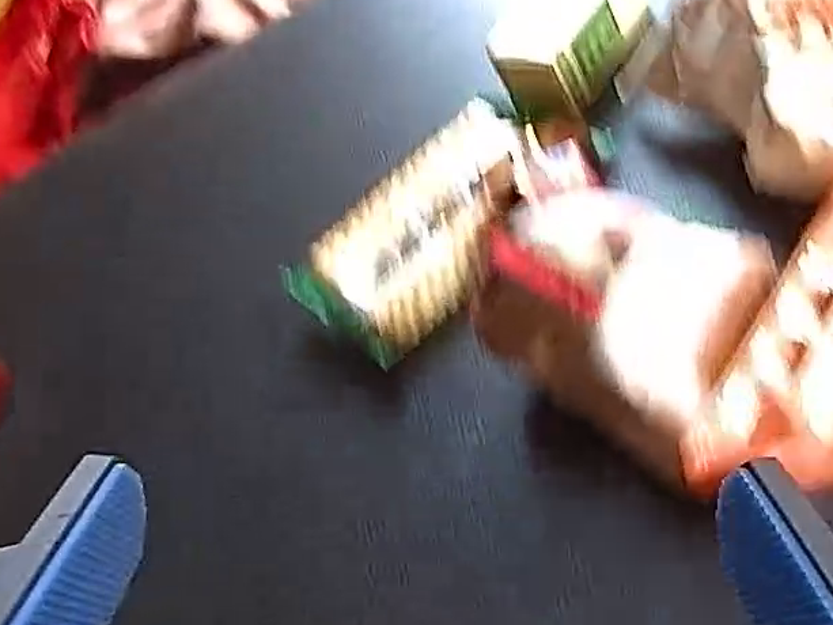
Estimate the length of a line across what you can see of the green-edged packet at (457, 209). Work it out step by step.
Physical size ≈ 9.7 cm
Edges: (328, 330), (534, 139)
Apparent size = √((534 - 328)² + (330 - 139)²) = 281 px
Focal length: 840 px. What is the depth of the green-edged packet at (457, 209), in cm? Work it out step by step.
Depth = focal length · physical size / apparent size = 840 · 9.7 / 281 = 29.0 cm
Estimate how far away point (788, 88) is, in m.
0.207
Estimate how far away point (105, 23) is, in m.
0.675
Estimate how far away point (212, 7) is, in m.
0.606
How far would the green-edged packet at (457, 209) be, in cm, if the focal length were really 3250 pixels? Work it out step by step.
Depth = focal length · physical size / apparent size = 3250 · 9.7 / 281 = 112.2 cm
